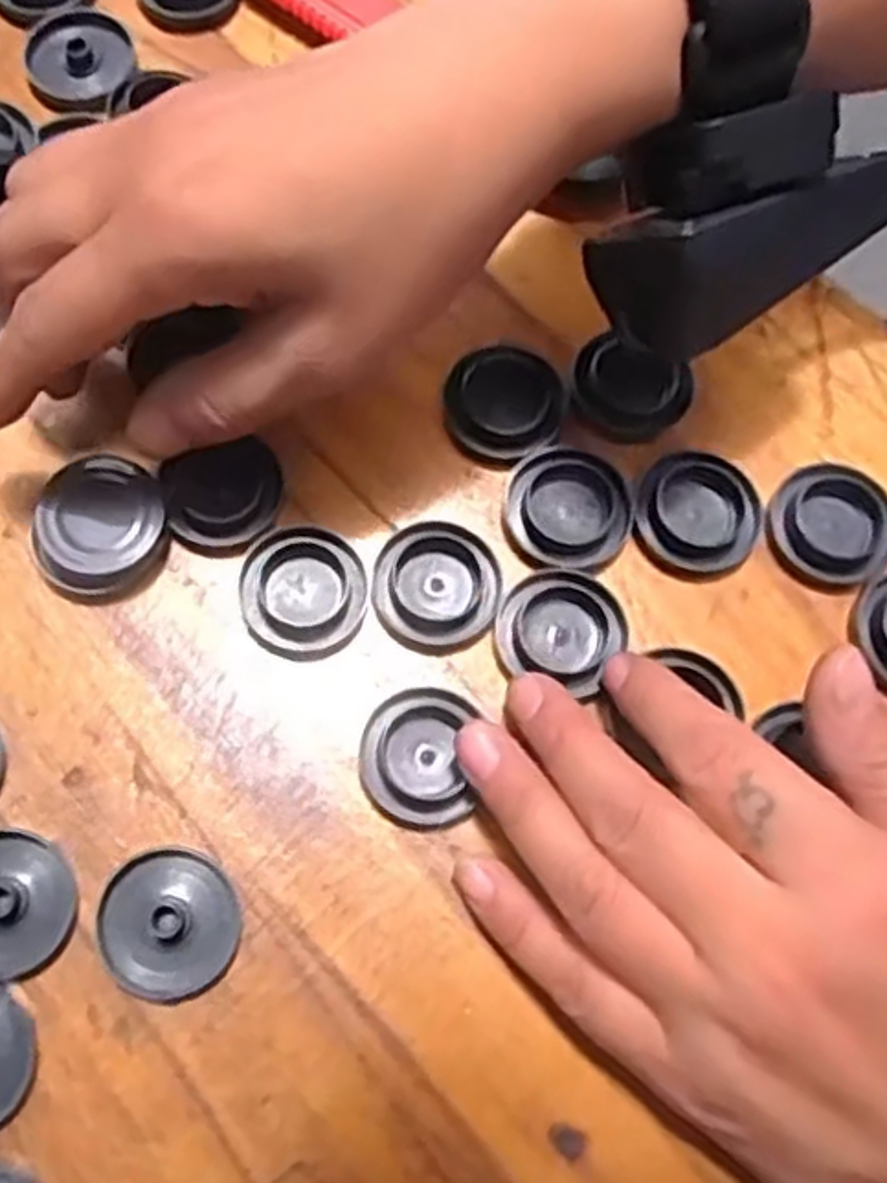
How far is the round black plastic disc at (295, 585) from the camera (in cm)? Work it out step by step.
Opposite edges: (303, 527), (303, 661)
Actual span ≈ 3.4 cm
Span in pixels = 661 - 527 = 134 px
Focal length ≈ 1110 px
Distance = focal length · actual span / span in pixels = 1110 · 3.4 / 134 = 28.2 cm
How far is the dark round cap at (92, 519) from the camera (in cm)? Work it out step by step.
Opposite edges: (99, 454), (99, 602)
Actual span ≈ 3.8 cm
Span in pixels = 602 - 454 = 148 px
Distance = focal length · actual span / span in pixels = 1110 · 3.8 / 148 = 28.5 cm
